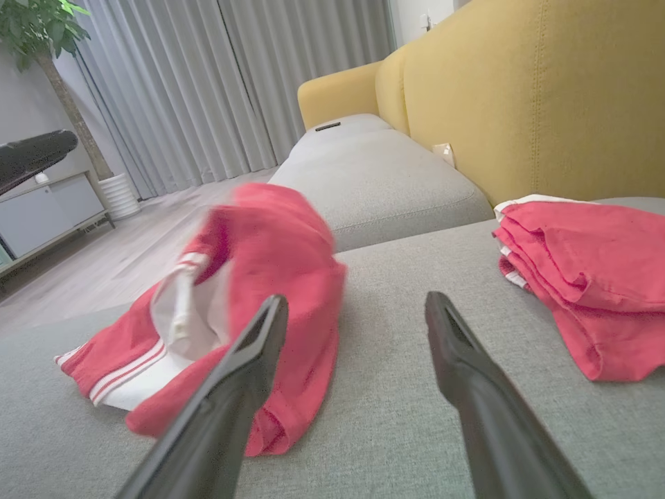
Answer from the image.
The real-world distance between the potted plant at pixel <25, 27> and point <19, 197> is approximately 1.4 m.
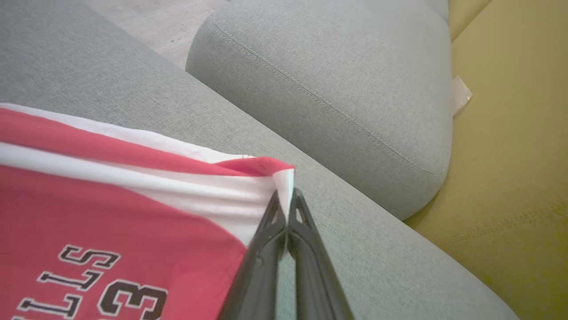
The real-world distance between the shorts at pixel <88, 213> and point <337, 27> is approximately 0.5 m.
